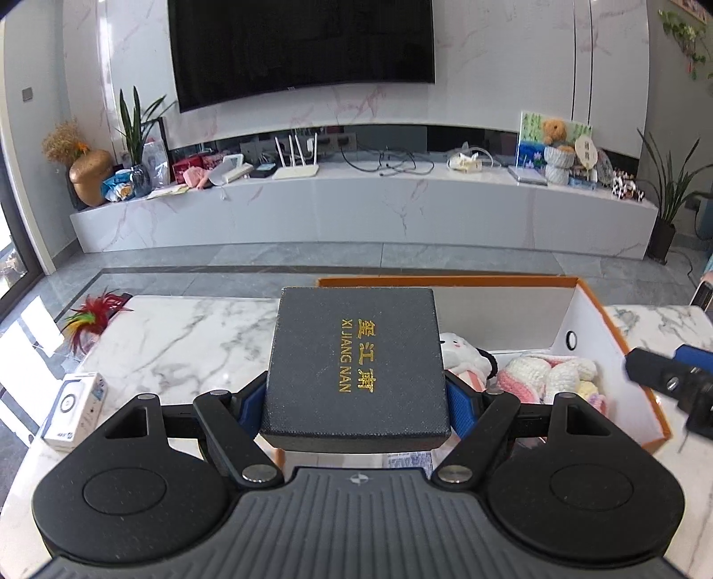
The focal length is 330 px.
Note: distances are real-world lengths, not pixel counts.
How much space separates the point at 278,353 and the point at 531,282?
0.958 ft

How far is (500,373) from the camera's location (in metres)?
0.32

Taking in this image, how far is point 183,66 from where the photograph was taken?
3.679 feet

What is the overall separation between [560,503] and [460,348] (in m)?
0.27

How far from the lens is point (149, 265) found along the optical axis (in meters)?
1.48

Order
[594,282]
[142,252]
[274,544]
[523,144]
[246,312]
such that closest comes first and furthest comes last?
[274,544] → [246,312] → [594,282] → [523,144] → [142,252]

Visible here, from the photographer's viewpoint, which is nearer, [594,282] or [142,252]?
[594,282]

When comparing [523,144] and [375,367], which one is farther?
[523,144]

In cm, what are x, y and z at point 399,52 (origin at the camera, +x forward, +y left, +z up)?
(106.3, -16.3, 98.3)

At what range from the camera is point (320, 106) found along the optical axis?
132.8 centimetres

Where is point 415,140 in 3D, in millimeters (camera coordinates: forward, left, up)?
(1428, -271, 743)

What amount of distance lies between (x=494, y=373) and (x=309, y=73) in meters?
1.36

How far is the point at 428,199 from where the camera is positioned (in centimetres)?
130.2

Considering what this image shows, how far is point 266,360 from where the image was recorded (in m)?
0.40

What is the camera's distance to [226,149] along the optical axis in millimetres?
1504

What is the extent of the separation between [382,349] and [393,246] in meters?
1.32

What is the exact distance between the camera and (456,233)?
4.514 feet

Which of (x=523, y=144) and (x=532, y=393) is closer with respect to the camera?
(x=532, y=393)

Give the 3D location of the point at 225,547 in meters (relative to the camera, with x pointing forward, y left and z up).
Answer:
(0.040, 0.022, -0.040)

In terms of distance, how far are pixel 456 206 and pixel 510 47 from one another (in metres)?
0.81

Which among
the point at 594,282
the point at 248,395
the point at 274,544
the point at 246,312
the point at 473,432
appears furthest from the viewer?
the point at 594,282

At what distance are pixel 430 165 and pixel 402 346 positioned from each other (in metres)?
1.43

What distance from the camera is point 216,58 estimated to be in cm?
110.7
